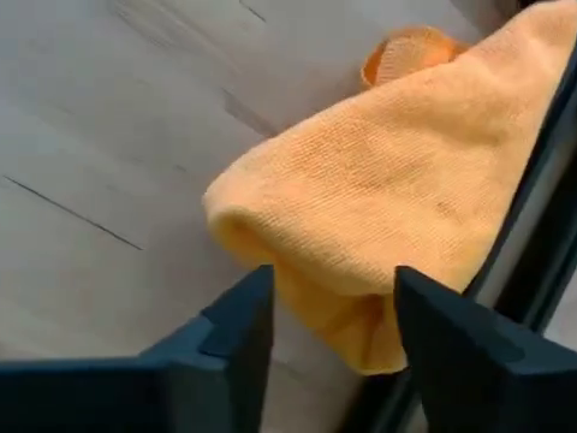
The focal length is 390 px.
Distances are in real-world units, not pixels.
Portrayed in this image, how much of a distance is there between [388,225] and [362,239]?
0.012 m

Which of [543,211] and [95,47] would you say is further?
[543,211]

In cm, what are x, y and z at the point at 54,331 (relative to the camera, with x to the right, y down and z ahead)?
(-9.8, 4.8, 16.6)

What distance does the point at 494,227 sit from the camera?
152 mm

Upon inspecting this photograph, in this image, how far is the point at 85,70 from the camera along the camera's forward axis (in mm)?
159

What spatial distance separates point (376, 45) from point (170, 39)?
3.91 inches

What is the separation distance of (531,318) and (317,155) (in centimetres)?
17.2

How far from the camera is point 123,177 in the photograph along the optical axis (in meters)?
0.167

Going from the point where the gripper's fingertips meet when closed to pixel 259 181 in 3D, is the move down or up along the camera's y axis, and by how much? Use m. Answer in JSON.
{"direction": "up", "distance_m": 0.031}

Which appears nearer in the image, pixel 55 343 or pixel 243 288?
pixel 243 288

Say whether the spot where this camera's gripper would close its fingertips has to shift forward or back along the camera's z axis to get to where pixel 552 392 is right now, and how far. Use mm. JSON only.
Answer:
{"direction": "back", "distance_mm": 61}

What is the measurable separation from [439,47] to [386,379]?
16.6cm

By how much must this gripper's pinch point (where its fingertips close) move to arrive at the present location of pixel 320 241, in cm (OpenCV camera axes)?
(-0.5, -1.0, 2.2)

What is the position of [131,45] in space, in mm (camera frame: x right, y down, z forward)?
(-65, -71, 163)

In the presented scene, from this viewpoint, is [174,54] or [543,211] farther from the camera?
[543,211]

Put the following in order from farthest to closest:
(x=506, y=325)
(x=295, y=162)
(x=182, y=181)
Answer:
(x=182, y=181) > (x=295, y=162) > (x=506, y=325)

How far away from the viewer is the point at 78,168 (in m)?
0.162

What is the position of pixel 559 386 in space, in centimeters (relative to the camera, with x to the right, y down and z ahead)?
(3.4, 2.1, 4.7)

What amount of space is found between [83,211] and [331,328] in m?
0.114

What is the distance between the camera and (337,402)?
20.8 cm

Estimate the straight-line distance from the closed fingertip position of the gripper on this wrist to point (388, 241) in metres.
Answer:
0.037

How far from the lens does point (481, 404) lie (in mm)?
63

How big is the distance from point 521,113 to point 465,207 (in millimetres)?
49

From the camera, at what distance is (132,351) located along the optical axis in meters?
0.176

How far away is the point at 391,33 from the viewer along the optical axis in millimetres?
194

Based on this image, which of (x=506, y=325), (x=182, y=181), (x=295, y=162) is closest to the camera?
(x=506, y=325)

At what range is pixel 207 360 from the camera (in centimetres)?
5.7
